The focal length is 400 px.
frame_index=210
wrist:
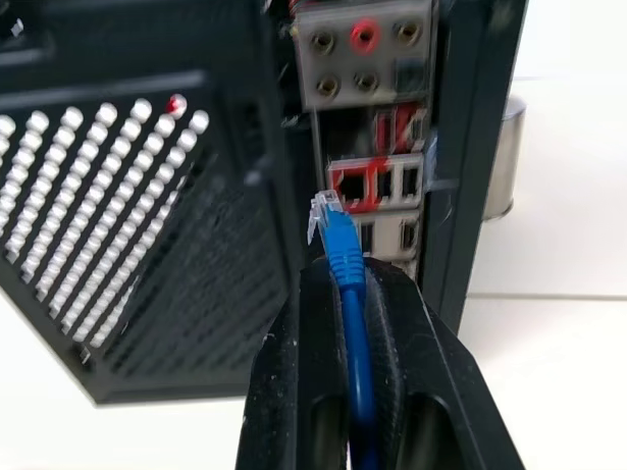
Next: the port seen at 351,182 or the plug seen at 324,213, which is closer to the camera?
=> the plug
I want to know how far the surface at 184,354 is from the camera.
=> 0.192 m
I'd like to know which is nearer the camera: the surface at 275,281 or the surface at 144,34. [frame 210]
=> the surface at 144,34
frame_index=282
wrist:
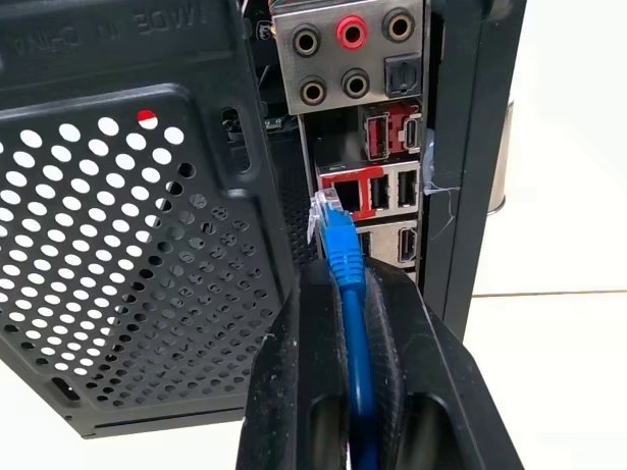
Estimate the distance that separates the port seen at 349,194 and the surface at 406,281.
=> 0.060 m
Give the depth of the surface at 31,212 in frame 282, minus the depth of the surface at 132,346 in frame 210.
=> -0.069 m
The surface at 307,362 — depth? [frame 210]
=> 0.060 m
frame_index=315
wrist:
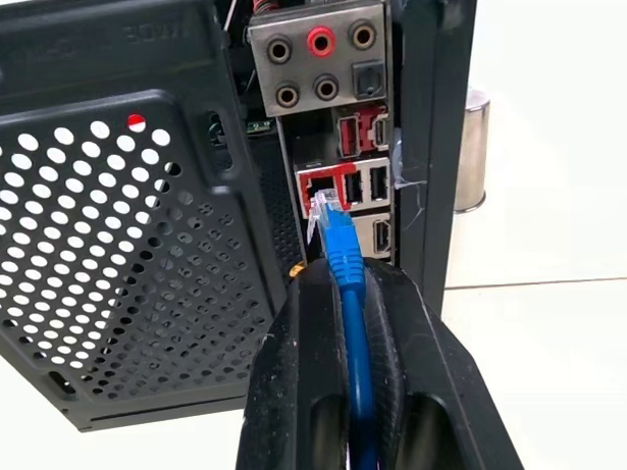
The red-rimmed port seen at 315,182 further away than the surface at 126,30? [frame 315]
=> yes
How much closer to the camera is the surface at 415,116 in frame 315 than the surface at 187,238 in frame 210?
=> 0.022 m
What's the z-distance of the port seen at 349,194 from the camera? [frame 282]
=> 0.134 m
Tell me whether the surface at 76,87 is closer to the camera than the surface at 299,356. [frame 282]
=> no
